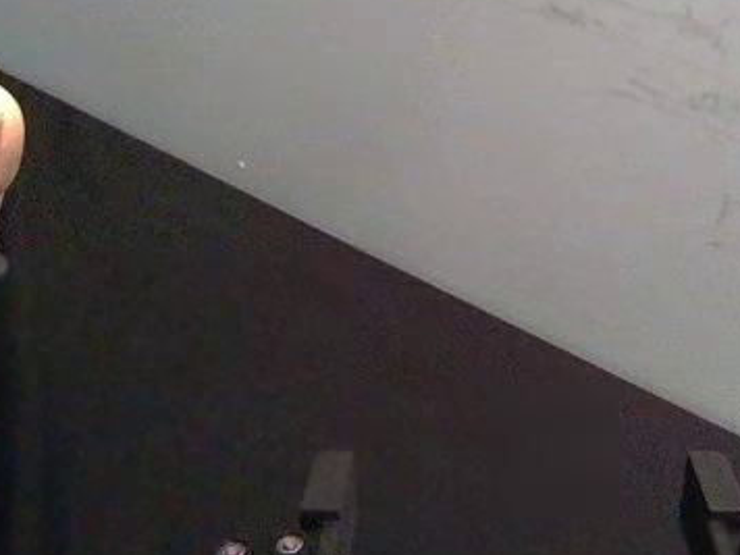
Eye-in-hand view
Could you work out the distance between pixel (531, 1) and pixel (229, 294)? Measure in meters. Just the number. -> 0.200
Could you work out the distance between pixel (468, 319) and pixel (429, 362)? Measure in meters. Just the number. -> 0.047
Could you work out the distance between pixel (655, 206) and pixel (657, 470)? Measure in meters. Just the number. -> 0.127
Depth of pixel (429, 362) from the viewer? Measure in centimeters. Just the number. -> 39.8
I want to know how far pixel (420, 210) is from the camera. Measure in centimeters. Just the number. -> 44.9
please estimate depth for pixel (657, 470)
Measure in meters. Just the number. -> 0.376
